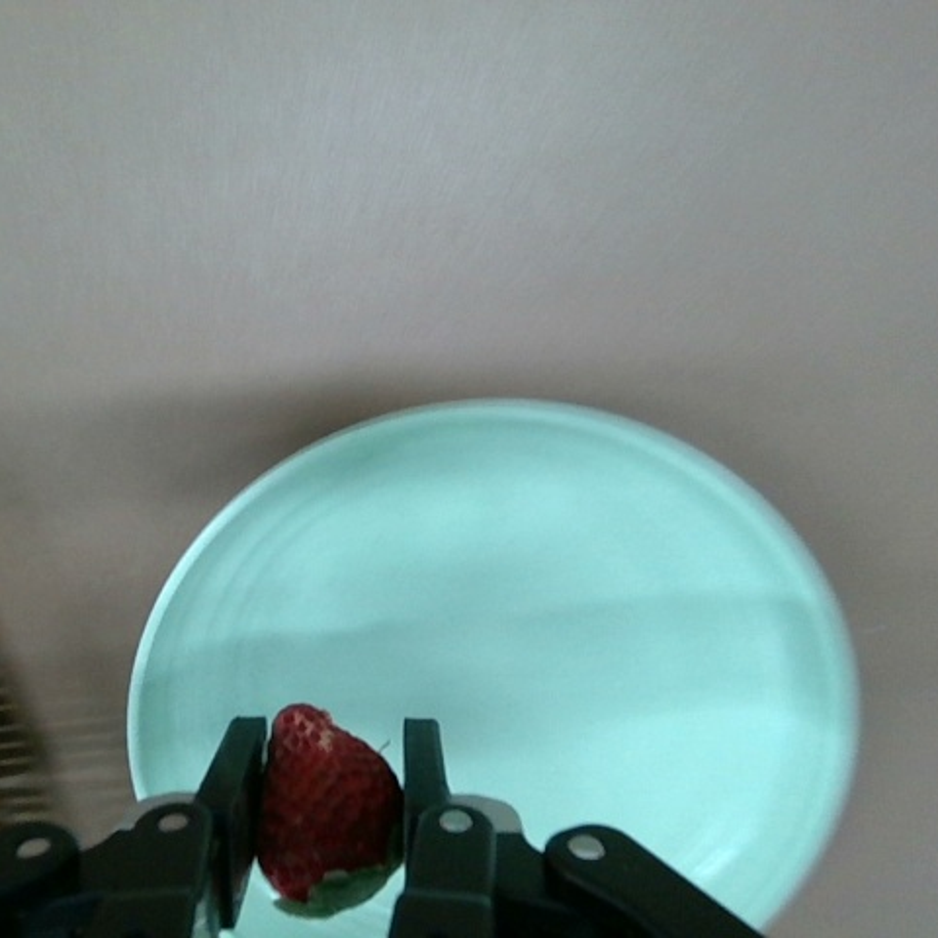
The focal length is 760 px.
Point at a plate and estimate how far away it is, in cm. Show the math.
Position in the image: (544, 577)
Edges: (177, 563), (856, 705)
Size in pixels = sqrt((856 - 177)**2 + (705 - 563)**2) = 694 px
Physical size ~ 18.5 cm
Distance from the camera = focal length * physical size / size in pixels = 760 * 18.5 / 694 = 20.3 cm
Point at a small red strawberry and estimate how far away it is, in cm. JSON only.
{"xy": [331, 802], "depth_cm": 14.6}
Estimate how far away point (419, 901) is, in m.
0.091
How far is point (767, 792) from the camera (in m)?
0.220
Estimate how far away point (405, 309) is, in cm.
20.5
